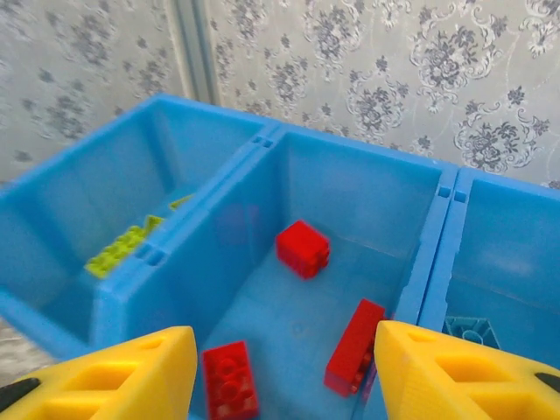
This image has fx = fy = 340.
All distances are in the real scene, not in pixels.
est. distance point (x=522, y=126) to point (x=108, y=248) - 38.9 cm
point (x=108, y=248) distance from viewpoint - 33.4 cm
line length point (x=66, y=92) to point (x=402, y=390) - 42.2 cm
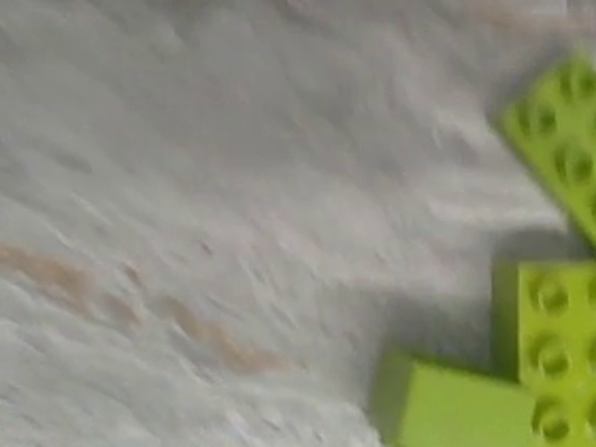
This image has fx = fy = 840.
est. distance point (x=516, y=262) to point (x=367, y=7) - 8.2 cm
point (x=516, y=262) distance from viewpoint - 23.1 cm
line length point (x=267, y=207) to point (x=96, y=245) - 4.4 cm
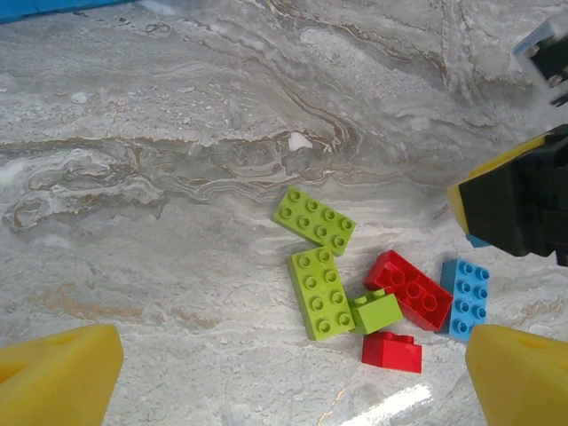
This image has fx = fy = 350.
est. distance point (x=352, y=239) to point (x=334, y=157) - 7.5 cm
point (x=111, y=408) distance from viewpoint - 21.9 cm
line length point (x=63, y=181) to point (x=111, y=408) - 15.9 cm
